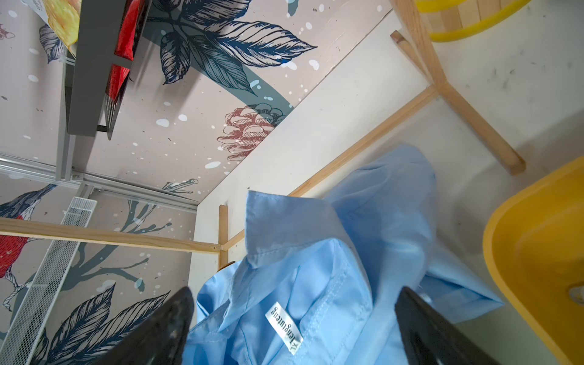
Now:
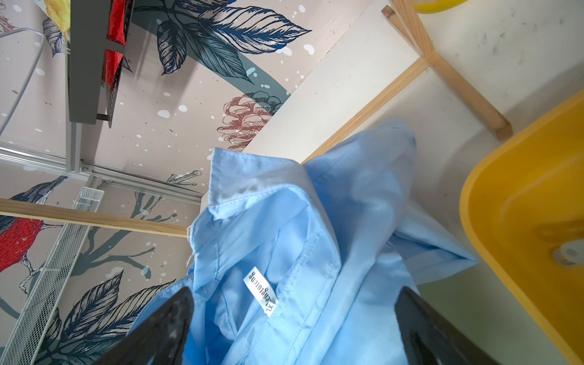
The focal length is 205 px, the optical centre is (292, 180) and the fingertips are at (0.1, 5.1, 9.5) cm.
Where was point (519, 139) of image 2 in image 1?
[544, 184]
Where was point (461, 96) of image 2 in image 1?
[474, 129]
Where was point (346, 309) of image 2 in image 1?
[377, 352]
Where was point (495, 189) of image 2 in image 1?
[515, 226]
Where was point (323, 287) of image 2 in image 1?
[353, 329]
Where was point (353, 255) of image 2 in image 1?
[384, 297]
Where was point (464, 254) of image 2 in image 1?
[489, 294]
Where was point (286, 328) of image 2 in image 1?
out of view
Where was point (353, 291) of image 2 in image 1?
[384, 335]
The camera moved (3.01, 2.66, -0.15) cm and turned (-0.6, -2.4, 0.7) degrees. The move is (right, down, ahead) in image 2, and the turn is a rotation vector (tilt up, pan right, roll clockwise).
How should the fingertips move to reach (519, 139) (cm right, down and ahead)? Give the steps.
Same point in image 1: (544, 184)
Lens distortion: small
Without the rotation = (544, 184) rotated by (0.6, 2.4, -0.7) degrees = (567, 179)
Disparity in x = 567 - 519 = 48 px
Pixels from centre = 567 - 292 = 275 px
Depth = (focal length * move right - pixels from centre * move ahead) / disparity = (205 * 3.01 - 275 * (-0.15)) / 48 = (617.05 - (-41.25)) / 48 = 658.3 / 48 = 13.7 cm
Right of the camera ~ 15.2 cm
Down from the camera ~ -2.5 cm
From the fingertips = (right, down, depth) - fingertips = (15.2, -2.5, 13.7) - (0.1, 5.1, 9.5) = (15.1, -7.6, 4.2) cm
Between the fingers? no
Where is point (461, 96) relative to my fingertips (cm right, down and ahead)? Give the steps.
Same point in image 1: (474, 129)
Lens distortion: small
Without the rotation = (474, 129) rotated by (0.6, 2.4, -0.7) degrees = (490, 122)
Disparity in x = 490 - 461 = 29 px
Pixels from centre = 490 - 292 = 198 px
Depth = (focal length * move right - pixels from centre * move ahead) / disparity = (205 * 3.01 - 198 * (-0.15)) / 29 = (617.05 - (-29.7)) / 29 = 646.75 / 29 = 22.3 cm
Right of the camera ~ 18.4 cm
Down from the camera ~ -8.5 cm
From the fingertips = (right, down, depth) - fingertips = (18.4, -8.5, 22.3) - (0.1, 5.1, 9.5) = (18.3, -13.6, 12.8) cm
Between the fingers? no
